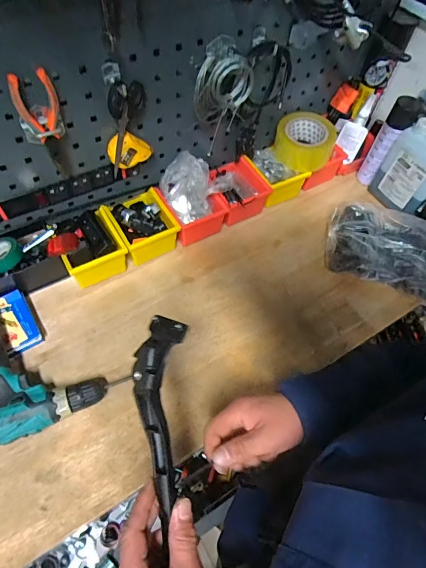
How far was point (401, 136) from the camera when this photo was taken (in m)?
0.724

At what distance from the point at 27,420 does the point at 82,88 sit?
1.550 ft

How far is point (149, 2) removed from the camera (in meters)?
0.477

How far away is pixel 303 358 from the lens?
63.0 cm

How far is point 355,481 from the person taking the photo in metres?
0.272

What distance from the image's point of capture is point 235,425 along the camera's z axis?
0.441m

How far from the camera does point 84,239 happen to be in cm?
63.6

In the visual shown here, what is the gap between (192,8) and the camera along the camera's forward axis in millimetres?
522

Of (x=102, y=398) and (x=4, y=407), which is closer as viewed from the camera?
(x=4, y=407)

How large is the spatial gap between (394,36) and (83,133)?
0.618 m

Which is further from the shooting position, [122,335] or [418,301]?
[418,301]

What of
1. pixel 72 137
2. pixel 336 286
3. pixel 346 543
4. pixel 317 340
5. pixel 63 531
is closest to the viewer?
pixel 346 543

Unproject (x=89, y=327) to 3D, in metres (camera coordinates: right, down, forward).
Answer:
(-0.211, 0.075, 0.632)

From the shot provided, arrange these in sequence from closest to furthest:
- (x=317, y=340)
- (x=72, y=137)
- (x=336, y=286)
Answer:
1. (x=72, y=137)
2. (x=317, y=340)
3. (x=336, y=286)

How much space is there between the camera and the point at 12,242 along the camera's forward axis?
2.015ft

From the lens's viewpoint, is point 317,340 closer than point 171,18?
No

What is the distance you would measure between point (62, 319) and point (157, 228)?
231 millimetres

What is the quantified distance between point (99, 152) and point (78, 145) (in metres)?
0.039

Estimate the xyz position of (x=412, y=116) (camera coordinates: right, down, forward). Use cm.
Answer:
(40.2, -33.7, 73.9)

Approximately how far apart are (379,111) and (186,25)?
20.58 inches

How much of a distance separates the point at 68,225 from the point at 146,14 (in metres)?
0.368

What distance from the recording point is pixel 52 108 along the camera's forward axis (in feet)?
1.647

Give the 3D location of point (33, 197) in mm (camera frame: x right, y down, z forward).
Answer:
(-302, -145, 619)
